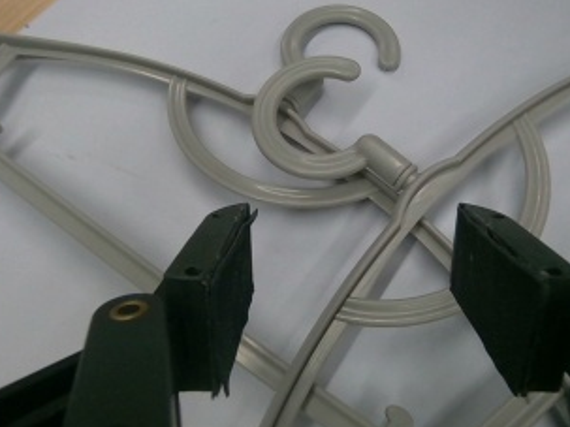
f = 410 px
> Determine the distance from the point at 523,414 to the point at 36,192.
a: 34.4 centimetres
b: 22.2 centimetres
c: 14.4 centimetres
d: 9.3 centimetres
b: 22.2 centimetres
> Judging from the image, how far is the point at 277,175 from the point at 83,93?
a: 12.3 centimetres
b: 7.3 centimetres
a: 12.3 centimetres
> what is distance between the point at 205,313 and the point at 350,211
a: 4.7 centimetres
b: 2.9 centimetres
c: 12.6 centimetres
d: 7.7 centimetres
c: 12.6 centimetres
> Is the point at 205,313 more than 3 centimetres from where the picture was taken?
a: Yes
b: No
a: Yes
